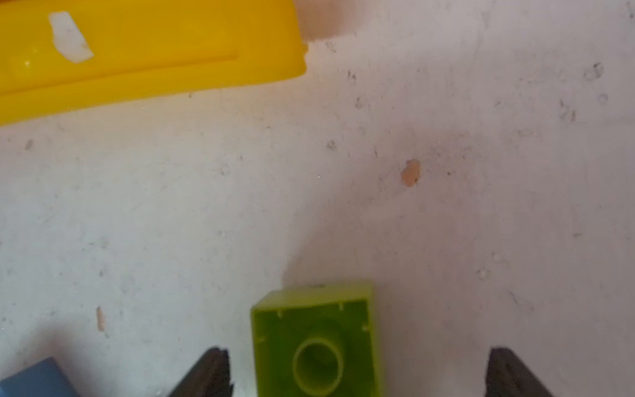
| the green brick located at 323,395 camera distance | 11.2 centimetres. |
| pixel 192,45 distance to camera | 10.8 centimetres. |
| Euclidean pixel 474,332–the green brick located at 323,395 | 4.8 centimetres. |
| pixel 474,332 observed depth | 12.5 centimetres. |
